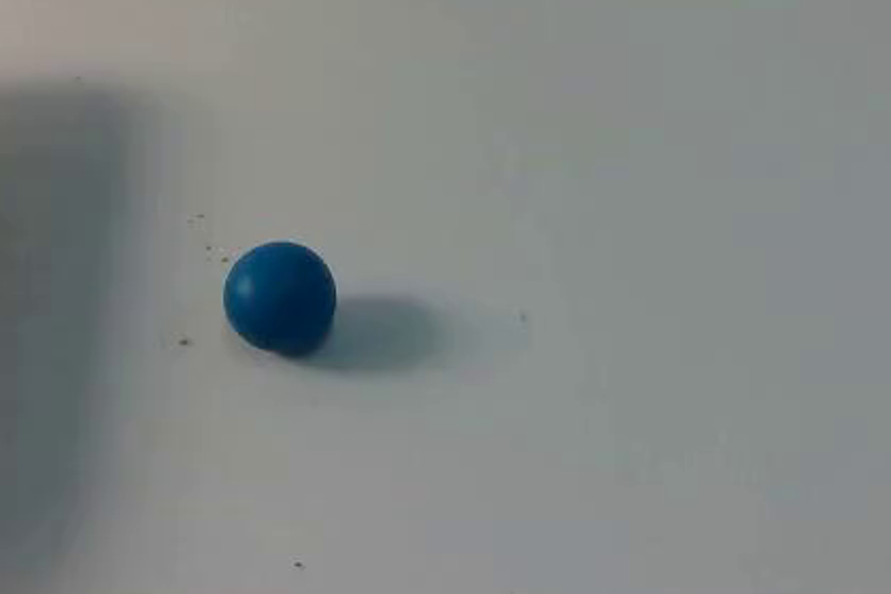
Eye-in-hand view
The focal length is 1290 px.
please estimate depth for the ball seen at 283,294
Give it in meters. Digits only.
0.457
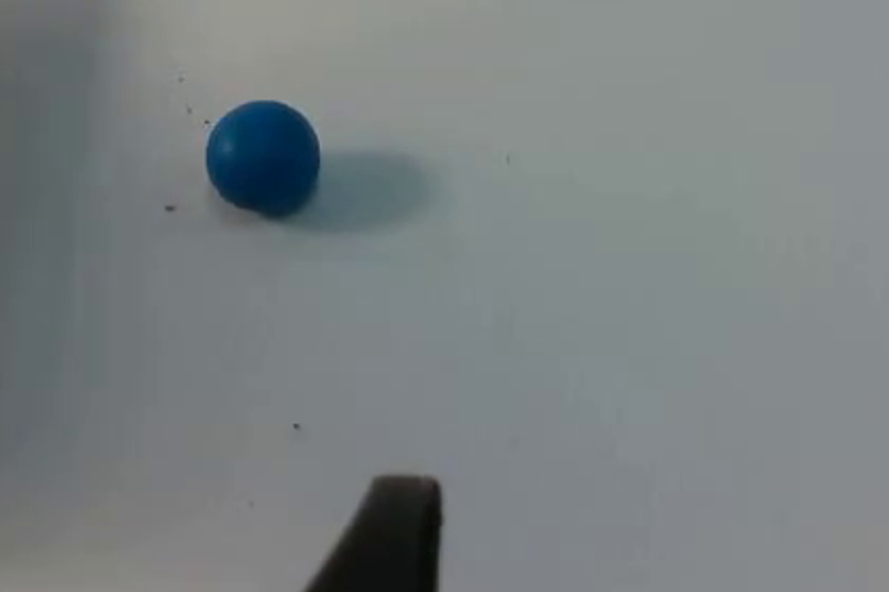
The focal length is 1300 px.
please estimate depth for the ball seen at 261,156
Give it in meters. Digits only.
0.456
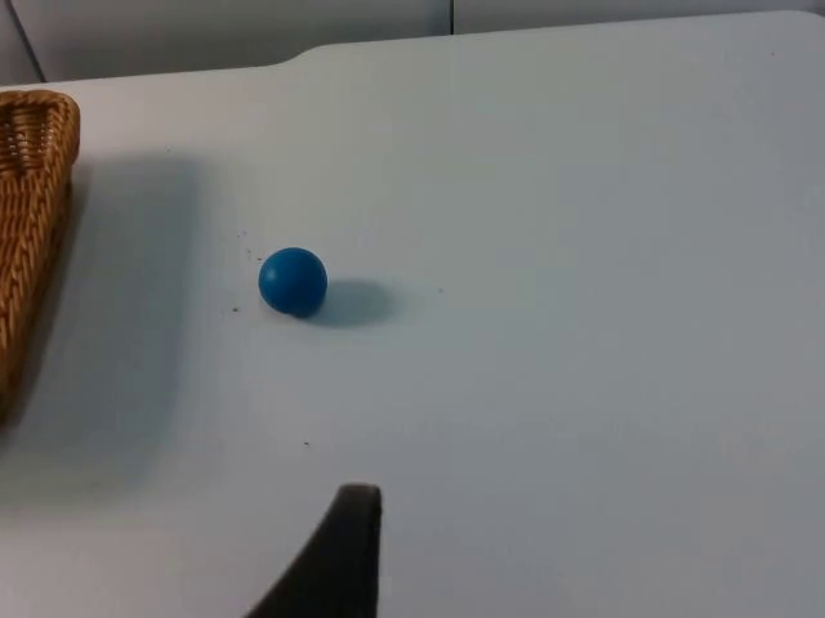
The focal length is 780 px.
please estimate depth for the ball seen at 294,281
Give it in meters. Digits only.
0.457
